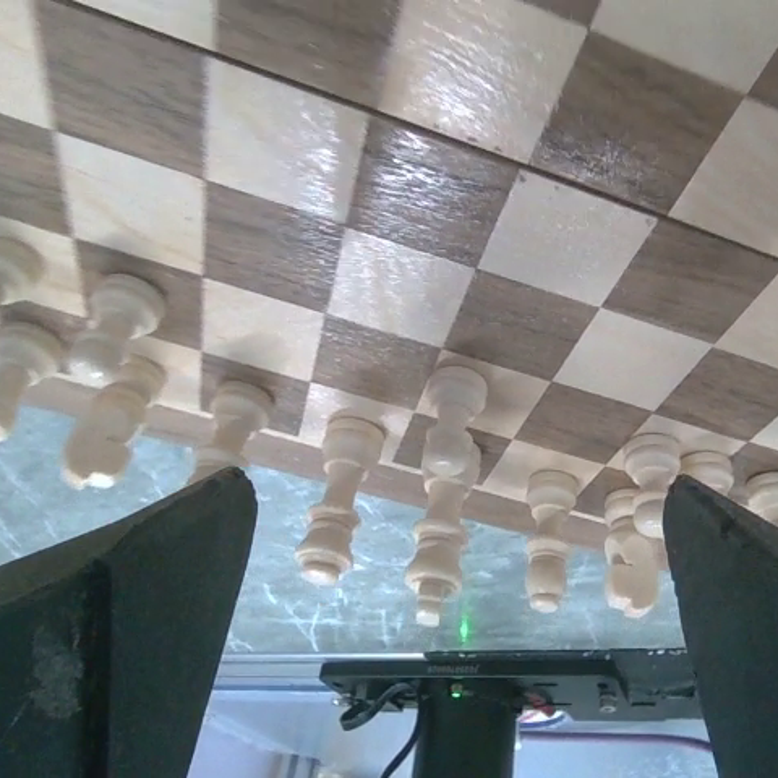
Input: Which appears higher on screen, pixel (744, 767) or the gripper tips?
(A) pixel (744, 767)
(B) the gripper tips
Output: B
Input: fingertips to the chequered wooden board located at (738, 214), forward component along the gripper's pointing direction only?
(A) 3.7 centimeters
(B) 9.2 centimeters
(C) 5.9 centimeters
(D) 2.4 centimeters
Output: A
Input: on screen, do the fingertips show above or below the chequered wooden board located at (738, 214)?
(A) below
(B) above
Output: A
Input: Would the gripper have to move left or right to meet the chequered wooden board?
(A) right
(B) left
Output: A
